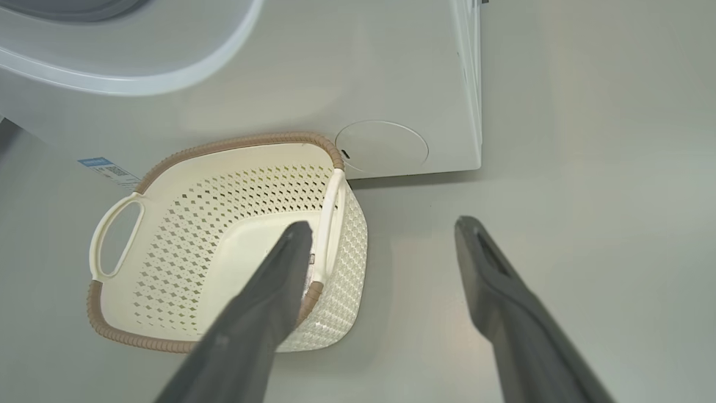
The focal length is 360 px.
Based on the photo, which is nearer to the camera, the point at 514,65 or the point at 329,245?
the point at 329,245

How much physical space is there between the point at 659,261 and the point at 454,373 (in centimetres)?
23.0

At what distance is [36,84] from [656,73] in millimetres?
740

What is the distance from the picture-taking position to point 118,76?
0.400 m

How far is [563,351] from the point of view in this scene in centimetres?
6.6

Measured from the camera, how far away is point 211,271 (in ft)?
1.766

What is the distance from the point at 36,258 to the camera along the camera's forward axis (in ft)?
2.389

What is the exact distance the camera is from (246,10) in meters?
0.290

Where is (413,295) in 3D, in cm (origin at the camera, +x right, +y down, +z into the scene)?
(6.3, 10.6, 41.1)

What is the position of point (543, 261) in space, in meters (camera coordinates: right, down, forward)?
(0.197, 0.064, 0.374)

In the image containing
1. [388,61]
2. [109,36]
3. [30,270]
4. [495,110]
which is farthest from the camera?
[30,270]

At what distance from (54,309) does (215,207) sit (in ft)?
1.216

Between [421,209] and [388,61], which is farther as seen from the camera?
[421,209]

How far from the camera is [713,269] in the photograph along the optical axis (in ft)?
1.023

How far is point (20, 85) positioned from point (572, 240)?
2.090 feet

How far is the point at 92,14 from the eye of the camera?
331mm

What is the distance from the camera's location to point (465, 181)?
452 millimetres
